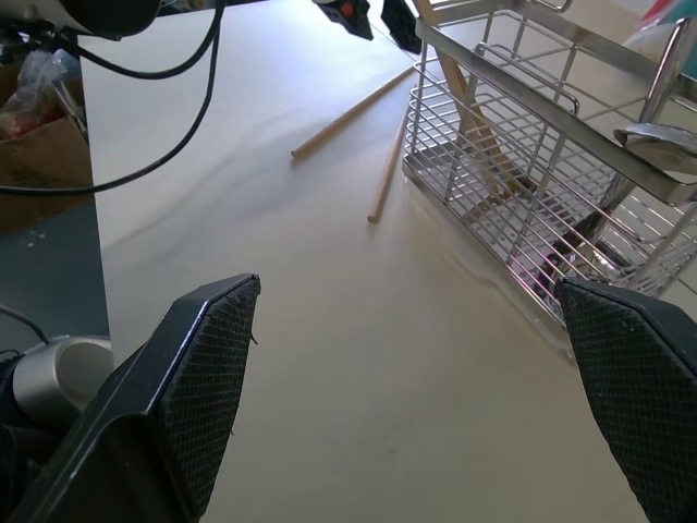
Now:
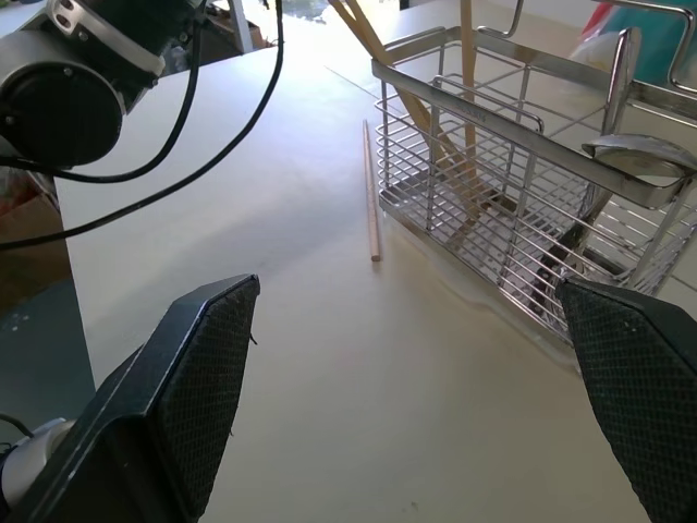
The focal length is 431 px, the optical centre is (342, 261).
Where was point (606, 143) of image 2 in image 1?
[639, 131]
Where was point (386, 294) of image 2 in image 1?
[395, 257]
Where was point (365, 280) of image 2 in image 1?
[377, 241]
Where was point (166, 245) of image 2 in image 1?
[188, 180]
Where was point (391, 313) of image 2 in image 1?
[398, 276]
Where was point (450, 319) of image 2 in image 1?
[454, 290]
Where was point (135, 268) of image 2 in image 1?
[156, 198]
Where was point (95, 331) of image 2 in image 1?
[112, 253]
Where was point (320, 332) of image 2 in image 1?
[327, 284]
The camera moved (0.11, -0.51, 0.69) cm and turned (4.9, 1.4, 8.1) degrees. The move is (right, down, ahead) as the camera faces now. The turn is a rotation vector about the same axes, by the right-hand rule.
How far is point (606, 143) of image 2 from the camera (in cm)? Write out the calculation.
Same point in image 1: (639, 131)
Lens distortion: small
Without the rotation = (639, 131) rotated by (-4.9, -1.4, -8.1) degrees = (599, 134)
Parallax in y = 134 - 143 = -9 px, too small to triangulate
Estimated depth ~ 17.1 cm
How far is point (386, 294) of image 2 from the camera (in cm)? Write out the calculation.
Same point in image 1: (395, 257)
Lens distortion: small
Without the rotation = (395, 257) rotated by (-4.9, -1.4, -8.1) degrees = (386, 287)
Parallax in y = 287 - 294 = -7 px, too small to triangulate
Estimated depth ~ 33.2 cm
